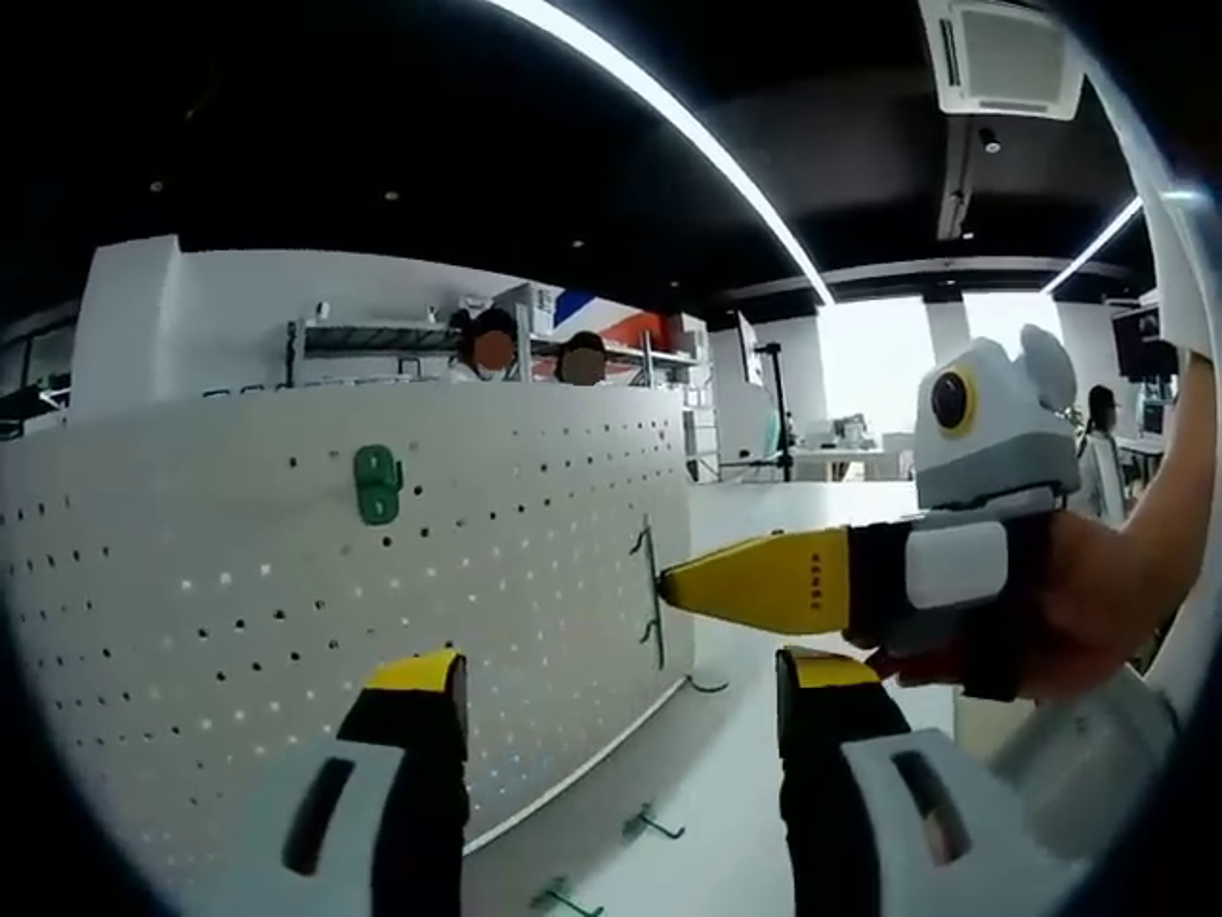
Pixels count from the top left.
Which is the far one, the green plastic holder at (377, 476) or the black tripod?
the black tripod
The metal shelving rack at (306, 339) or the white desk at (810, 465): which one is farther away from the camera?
the white desk
